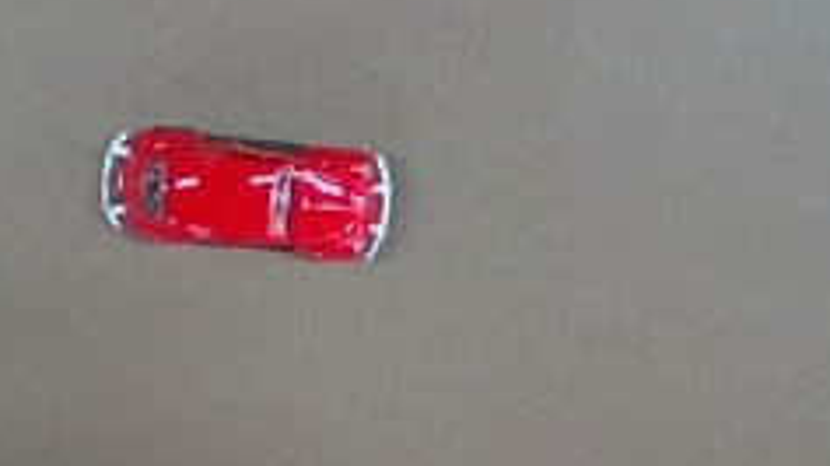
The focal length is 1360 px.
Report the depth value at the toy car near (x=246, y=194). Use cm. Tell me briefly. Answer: In this image, the depth of the toy car near (x=246, y=194) is roughly 54.2 cm.
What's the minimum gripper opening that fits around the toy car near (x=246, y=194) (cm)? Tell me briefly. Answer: The real-world width of the toy car near (x=246, y=194) is close to 4.4 cm.
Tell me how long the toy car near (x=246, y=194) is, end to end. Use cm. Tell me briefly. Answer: The real-world length of the toy car near (x=246, y=194) comes to approximately 11.9 cm.
